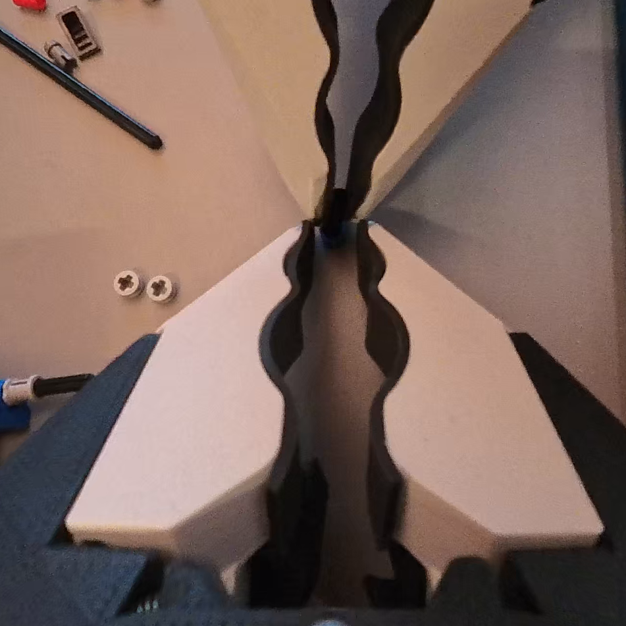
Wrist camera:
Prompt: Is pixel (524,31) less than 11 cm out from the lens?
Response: no

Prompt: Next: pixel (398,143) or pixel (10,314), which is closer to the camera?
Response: pixel (398,143)

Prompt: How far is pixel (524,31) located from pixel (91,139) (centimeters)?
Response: 14.1 cm

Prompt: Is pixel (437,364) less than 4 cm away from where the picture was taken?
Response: no

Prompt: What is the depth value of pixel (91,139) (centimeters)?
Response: 16.9 cm

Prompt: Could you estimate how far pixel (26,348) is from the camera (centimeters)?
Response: 15.8 cm

